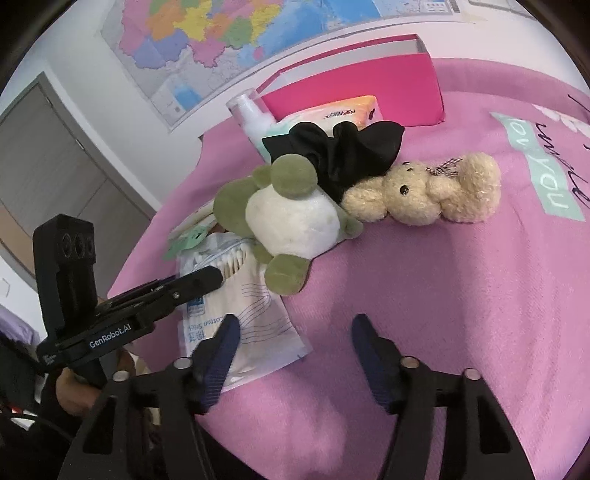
camera proximity the black scrunchie at pixel (343, 151) vs the beige teddy bear at pixel (431, 192) ... beige teddy bear
Distance (the beige teddy bear at pixel (431, 192), the black scrunchie at pixel (343, 151)) (inches) ... 2.5
depth to the spot at (469, 239) (inches) ... 4.5
